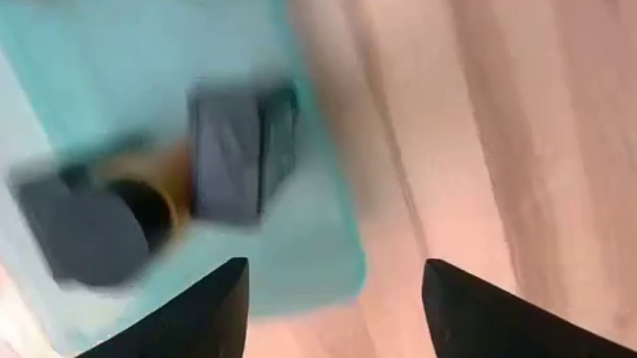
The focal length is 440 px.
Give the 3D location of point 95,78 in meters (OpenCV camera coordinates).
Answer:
(-0.131, -0.059, 0.255)

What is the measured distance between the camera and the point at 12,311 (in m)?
0.311

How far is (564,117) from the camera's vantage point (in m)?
0.233

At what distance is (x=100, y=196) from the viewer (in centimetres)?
15.2

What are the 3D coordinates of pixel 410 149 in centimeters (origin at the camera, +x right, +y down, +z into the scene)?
(5.0, -1.6, 24.6)

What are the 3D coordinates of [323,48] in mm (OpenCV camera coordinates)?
(2, -68, 237)

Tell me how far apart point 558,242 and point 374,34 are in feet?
0.503

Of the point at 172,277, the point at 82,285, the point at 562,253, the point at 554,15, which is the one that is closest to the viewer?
the point at 82,285

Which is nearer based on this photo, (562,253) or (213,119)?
(213,119)

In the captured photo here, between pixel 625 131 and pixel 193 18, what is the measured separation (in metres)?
0.231

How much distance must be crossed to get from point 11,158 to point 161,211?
18.1 centimetres

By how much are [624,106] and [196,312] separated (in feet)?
0.784

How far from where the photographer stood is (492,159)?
24.3 cm

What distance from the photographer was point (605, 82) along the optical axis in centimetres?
22.6

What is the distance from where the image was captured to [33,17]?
0.818 feet

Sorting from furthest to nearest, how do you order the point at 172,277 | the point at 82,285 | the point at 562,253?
the point at 172,277 > the point at 562,253 > the point at 82,285

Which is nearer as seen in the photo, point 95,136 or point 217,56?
point 217,56

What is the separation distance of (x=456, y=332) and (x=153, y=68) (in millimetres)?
223

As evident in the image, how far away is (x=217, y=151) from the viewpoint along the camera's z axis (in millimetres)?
172

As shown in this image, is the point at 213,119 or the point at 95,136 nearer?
the point at 213,119

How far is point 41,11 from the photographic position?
0.814 ft

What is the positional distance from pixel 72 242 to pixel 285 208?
12.8 centimetres

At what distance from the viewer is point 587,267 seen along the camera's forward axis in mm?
252
